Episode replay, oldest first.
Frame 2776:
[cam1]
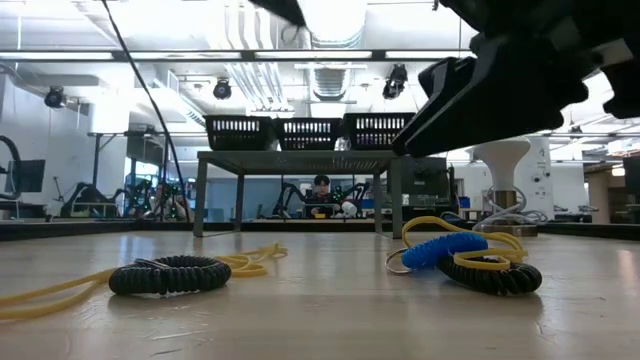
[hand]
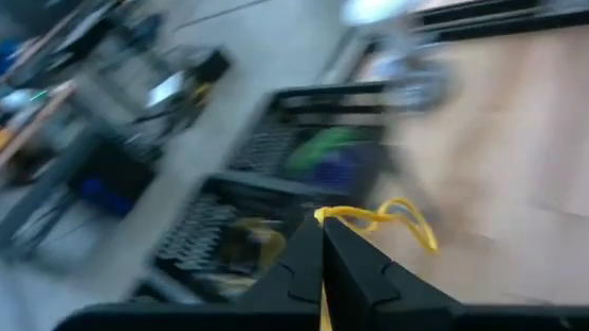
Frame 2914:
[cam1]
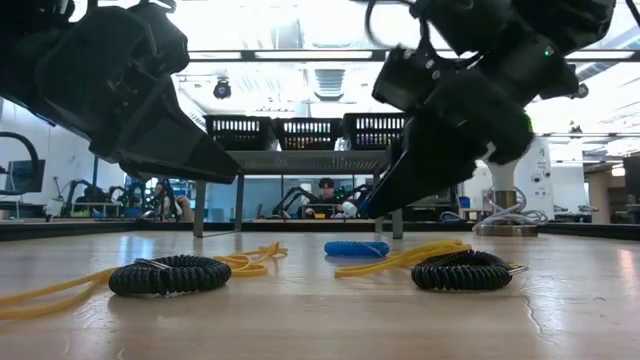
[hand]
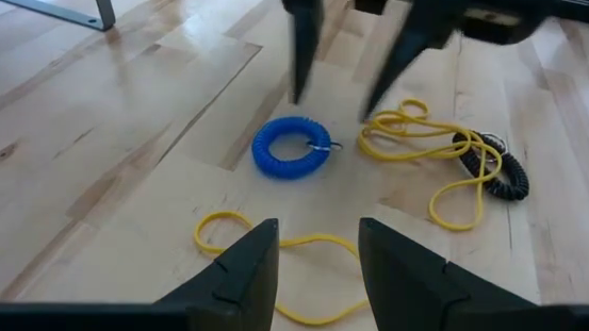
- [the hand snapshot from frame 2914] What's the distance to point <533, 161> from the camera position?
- 0.25 m
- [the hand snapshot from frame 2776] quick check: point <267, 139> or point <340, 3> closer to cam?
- Point <267, 139>
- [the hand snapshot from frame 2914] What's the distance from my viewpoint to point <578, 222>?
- 0.21 m
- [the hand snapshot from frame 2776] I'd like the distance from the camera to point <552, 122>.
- 0.40 m
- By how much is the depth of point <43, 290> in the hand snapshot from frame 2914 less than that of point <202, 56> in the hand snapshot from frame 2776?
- 3.07 m
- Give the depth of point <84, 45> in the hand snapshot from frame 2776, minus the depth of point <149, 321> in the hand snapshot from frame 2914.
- 2.90 m
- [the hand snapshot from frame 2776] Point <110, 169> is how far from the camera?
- 2.55 m
